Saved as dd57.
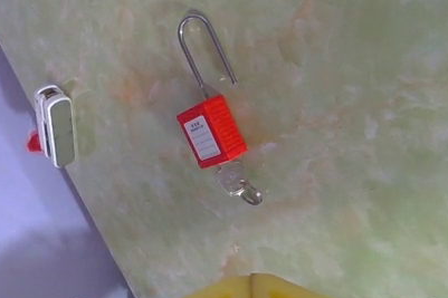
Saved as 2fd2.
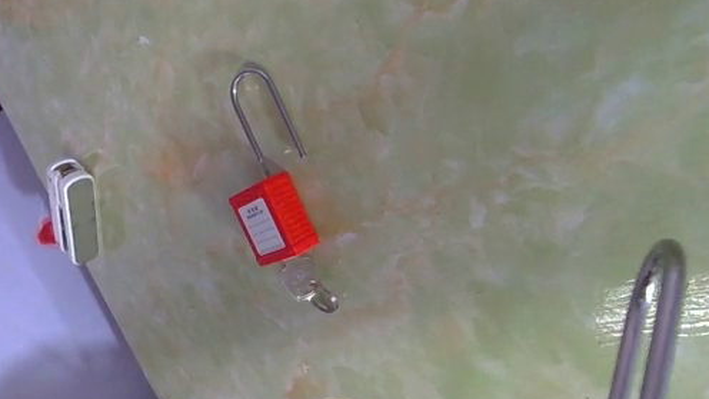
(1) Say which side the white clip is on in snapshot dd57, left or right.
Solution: left
